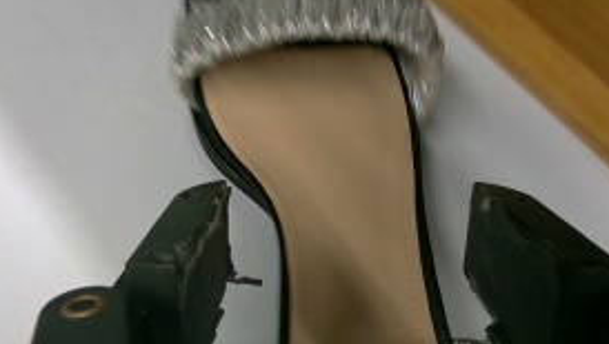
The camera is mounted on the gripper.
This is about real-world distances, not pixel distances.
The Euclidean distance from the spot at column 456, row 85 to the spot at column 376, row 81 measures 0.041 meters.
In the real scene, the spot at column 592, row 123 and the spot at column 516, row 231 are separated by 0.144 meters, point to point.
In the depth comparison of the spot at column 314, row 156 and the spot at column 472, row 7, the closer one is the spot at column 314, row 156.
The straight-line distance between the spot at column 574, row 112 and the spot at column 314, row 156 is 0.109 meters.
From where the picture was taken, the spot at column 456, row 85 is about 0.207 meters away.
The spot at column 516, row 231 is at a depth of 0.078 meters.
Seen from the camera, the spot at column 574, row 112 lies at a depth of 0.195 meters.
